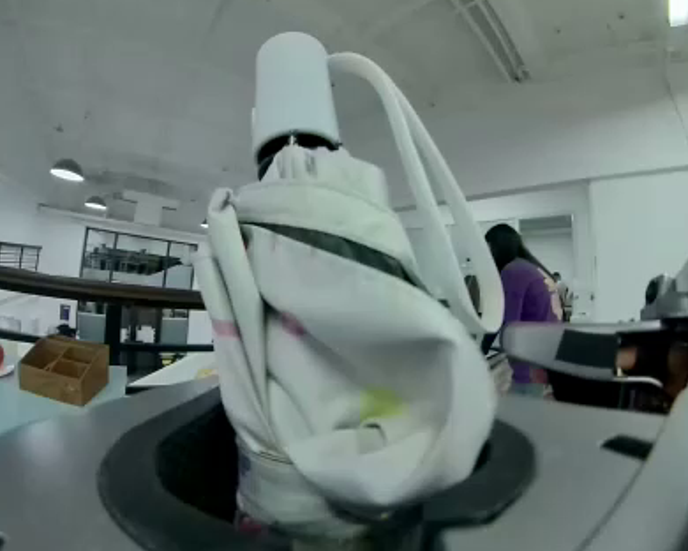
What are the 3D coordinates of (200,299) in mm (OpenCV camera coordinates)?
(-587, 109, 1005)

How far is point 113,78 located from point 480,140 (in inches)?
190.28

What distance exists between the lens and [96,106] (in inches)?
98.44

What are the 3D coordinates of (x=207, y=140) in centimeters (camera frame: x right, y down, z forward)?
(-236.7, -232.9, 388.5)

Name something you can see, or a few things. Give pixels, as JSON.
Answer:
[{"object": "folded white umbrella", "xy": [346, 322]}]

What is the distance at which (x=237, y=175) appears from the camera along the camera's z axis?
5028 millimetres

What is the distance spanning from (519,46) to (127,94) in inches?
194.69

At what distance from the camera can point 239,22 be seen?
1.908 m

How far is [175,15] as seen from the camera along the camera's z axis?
5.373 ft

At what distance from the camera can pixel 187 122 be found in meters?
3.381

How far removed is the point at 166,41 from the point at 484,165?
4.004m

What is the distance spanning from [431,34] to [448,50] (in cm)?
31.9

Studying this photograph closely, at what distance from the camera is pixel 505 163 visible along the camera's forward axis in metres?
2.628

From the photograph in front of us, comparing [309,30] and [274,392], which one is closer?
[274,392]

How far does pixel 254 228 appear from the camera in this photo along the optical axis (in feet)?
0.243

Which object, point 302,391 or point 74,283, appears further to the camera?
point 74,283

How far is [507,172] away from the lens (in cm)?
261.9
